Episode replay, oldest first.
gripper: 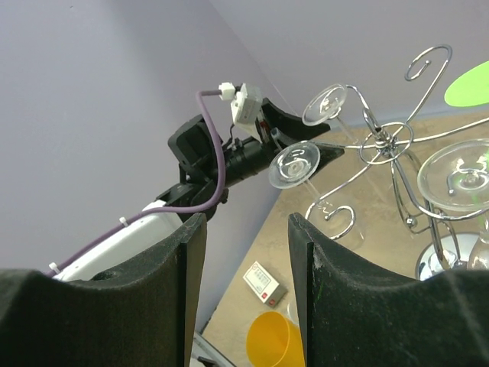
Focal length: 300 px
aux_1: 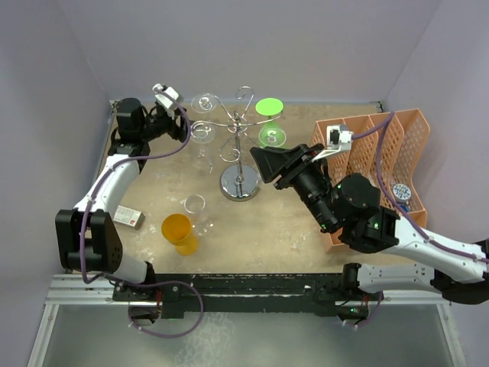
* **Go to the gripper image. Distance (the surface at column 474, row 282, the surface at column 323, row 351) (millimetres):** 61
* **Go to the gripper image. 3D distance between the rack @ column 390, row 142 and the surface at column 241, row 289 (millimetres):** 600
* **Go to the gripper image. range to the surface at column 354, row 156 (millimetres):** 818
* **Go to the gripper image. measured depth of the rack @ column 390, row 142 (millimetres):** 308
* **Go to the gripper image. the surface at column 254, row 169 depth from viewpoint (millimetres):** 454
